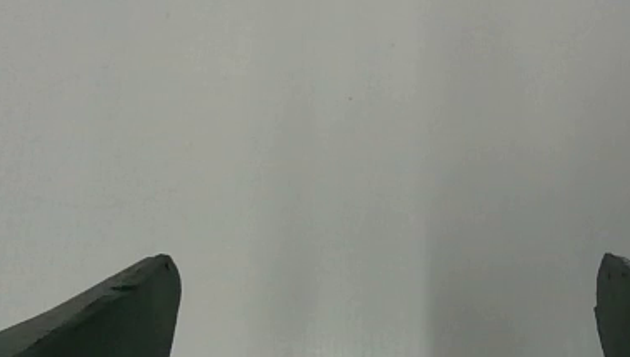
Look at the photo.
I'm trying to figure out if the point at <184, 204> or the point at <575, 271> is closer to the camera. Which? The point at <575, 271>
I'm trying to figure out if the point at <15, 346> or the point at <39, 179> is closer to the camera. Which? The point at <15, 346>
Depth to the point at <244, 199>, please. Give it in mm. 253 millimeters
